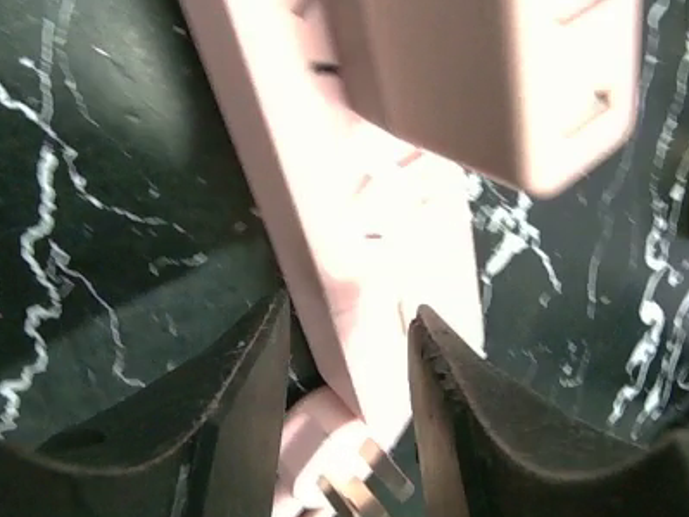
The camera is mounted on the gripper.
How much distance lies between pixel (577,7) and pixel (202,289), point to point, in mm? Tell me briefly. Between pixel (577,7) and pixel (202,289), the distance is 110 mm.
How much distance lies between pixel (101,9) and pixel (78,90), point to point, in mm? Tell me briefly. Between pixel (101,9) and pixel (78,90), the distance is 16 mm.
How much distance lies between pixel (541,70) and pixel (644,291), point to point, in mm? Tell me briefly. Between pixel (541,70) and pixel (644,291), the distance is 267 mm.
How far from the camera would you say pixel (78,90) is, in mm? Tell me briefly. The distance between the lens and pixel (78,90) is 127 mm.
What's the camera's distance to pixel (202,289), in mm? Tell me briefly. Along the camera's viewing axis, pixel (202,289) is 167 mm out.
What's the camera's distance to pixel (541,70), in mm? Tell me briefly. The image puts pixel (541,70) at a depth of 89 mm.
